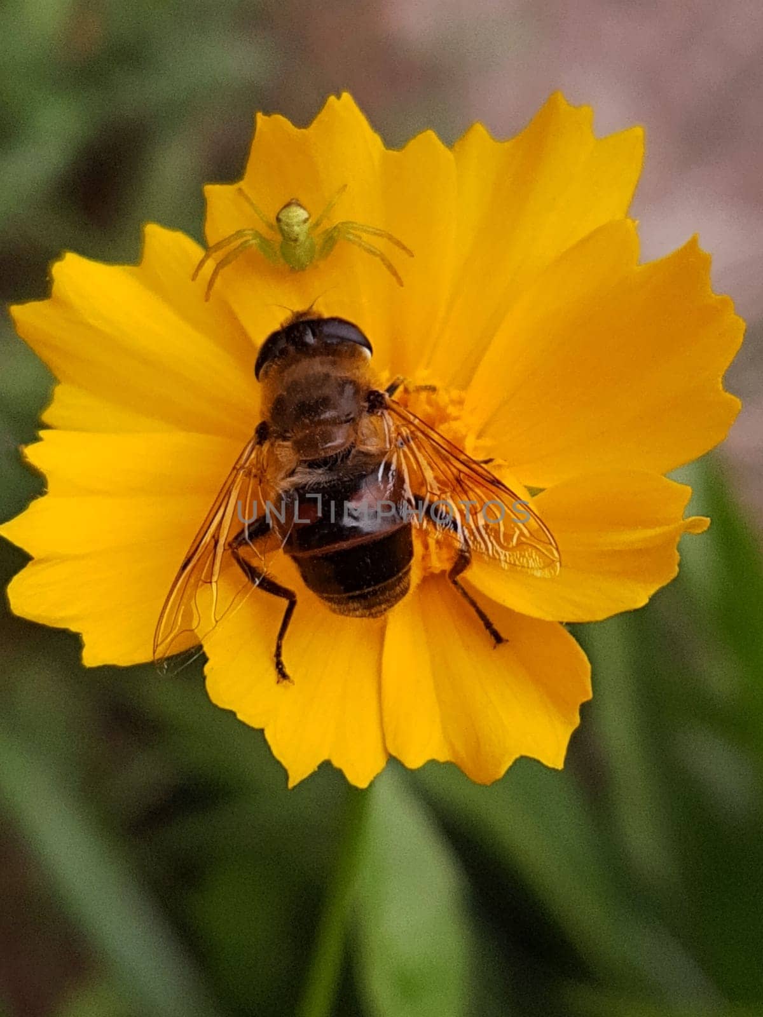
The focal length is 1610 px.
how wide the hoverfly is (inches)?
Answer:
0.6
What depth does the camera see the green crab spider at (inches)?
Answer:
2.9
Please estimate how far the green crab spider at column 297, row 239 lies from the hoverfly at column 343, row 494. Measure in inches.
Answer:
0.5
